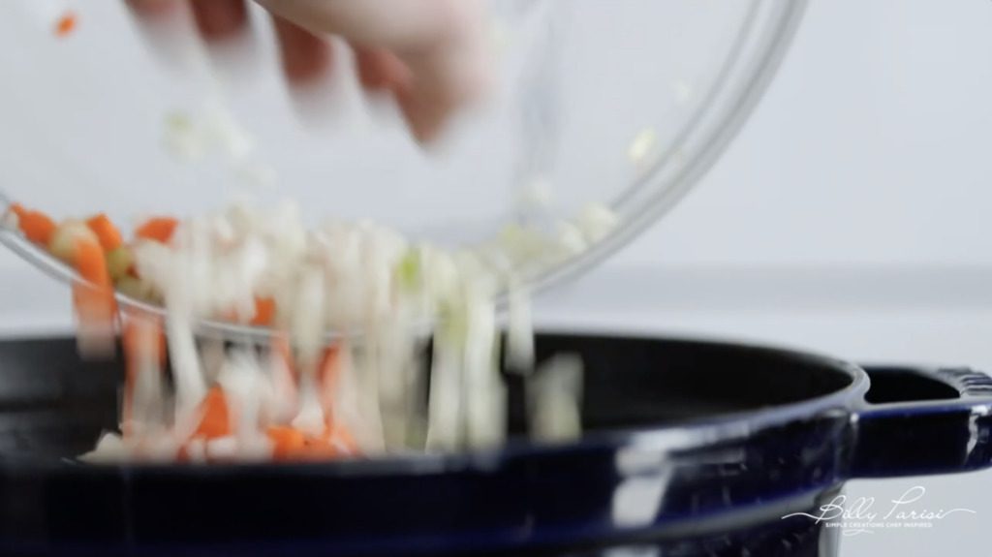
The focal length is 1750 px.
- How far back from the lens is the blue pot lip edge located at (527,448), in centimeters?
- I'd say 45.7cm.
